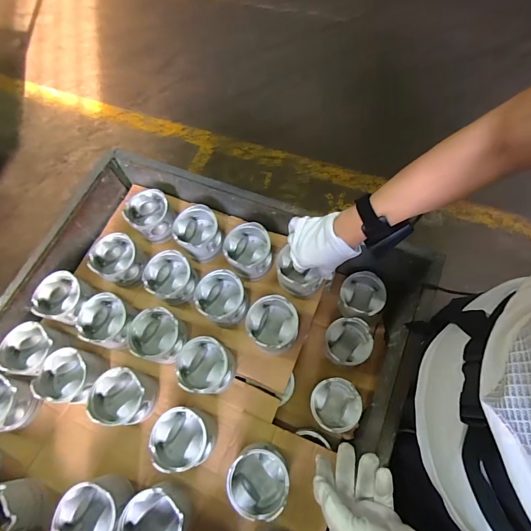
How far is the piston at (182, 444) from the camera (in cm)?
58.1
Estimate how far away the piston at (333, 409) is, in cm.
66.5
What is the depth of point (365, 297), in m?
0.705
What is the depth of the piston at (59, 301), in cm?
69.3
